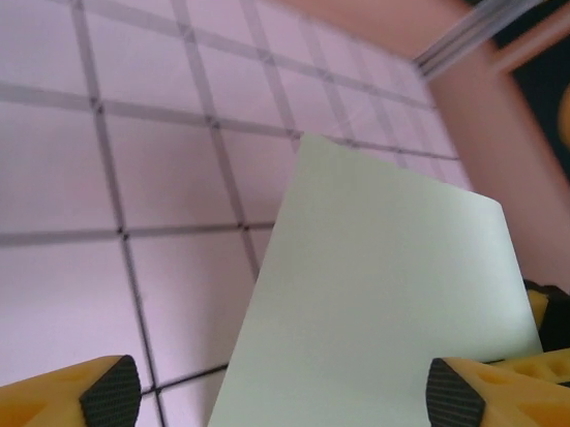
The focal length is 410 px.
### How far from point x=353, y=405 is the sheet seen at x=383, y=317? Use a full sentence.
The direct distance between the sheet seen at x=383, y=317 and point x=353, y=405 works out to 0.041 metres.

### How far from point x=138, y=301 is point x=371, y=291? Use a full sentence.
The direct distance between point x=371, y=291 and point x=138, y=301 works out to 0.153 metres.

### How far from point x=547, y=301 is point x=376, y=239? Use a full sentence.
The direct distance between point x=376, y=239 and point x=547, y=301 works out to 0.112 metres.

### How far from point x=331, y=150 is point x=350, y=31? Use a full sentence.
The direct distance between point x=350, y=31 and point x=331, y=150 works out to 0.525 metres.

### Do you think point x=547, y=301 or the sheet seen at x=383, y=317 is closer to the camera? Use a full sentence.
Of the two, point x=547, y=301 and the sheet seen at x=383, y=317, the one nearest the camera is the sheet seen at x=383, y=317.

